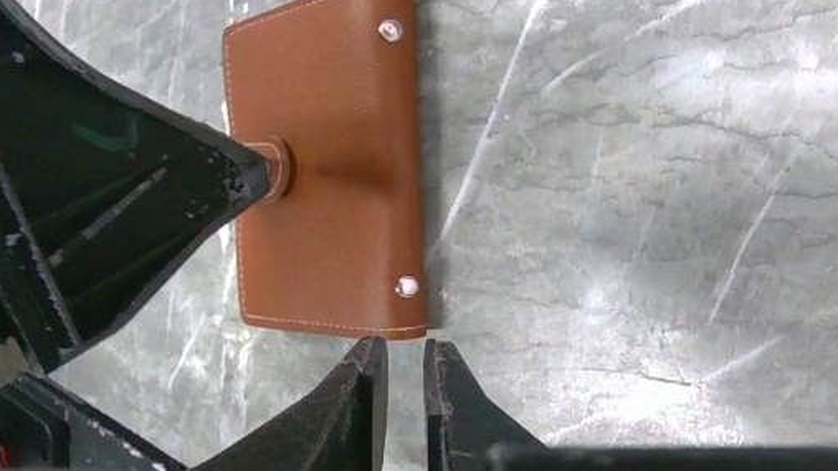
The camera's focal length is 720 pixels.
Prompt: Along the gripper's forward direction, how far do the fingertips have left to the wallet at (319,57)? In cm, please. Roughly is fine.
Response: 11 cm.

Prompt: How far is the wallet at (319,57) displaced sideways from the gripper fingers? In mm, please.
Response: Approximately 29 mm left.

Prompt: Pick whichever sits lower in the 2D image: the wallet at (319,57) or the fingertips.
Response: The fingertips are lower in the 2D image.

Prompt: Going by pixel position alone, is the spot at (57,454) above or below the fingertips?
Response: In the image, the spot at (57,454) is below the fingertips.

